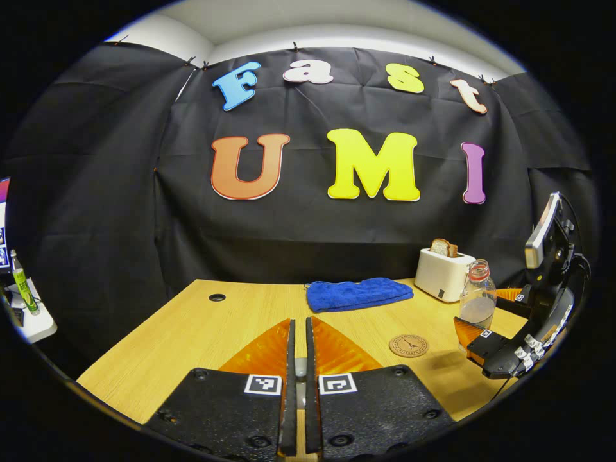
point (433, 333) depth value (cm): 36
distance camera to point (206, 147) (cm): 69
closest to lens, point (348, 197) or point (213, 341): point (213, 341)
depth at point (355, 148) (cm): 67
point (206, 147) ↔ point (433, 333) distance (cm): 101
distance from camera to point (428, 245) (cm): 68
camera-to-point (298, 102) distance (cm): 68
